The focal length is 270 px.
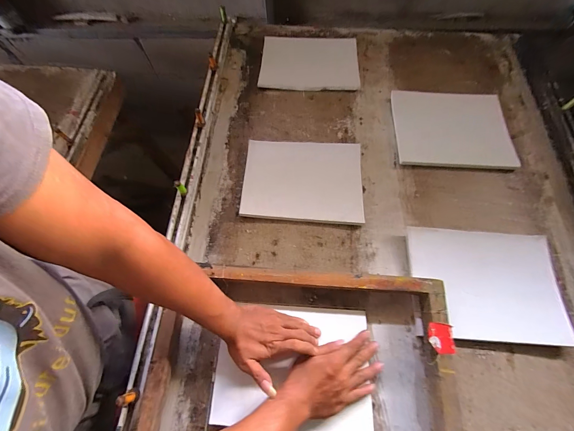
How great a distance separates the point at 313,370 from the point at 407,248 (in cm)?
30.6

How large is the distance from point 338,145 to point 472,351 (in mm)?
488

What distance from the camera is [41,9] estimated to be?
3.477 ft

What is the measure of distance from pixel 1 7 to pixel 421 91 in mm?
1551

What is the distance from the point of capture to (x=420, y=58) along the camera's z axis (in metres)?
0.741

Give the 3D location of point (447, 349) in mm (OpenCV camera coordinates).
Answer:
(267, 223, 452)

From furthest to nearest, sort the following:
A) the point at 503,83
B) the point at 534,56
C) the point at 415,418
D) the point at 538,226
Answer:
the point at 534,56
the point at 503,83
the point at 538,226
the point at 415,418

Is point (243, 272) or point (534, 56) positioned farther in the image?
point (534, 56)

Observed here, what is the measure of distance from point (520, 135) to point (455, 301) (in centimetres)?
44.0

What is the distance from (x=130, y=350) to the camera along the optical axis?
536 mm

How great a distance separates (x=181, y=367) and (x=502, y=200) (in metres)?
0.741

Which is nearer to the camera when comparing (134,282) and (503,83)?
(134,282)

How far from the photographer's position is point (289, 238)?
1.913 ft

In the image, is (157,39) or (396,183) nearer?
(396,183)

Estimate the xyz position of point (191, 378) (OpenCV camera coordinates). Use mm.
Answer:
(-171, 291, 485)

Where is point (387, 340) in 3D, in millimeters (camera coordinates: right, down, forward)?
(188, 233, 505)

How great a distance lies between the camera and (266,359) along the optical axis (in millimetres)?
474

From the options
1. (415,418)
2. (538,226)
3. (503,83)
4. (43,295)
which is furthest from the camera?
(503,83)

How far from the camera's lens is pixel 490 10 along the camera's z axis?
972 millimetres

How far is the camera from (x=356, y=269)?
555mm

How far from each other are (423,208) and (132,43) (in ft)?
4.190

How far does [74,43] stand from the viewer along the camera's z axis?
1125 mm

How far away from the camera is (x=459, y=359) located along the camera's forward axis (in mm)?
489
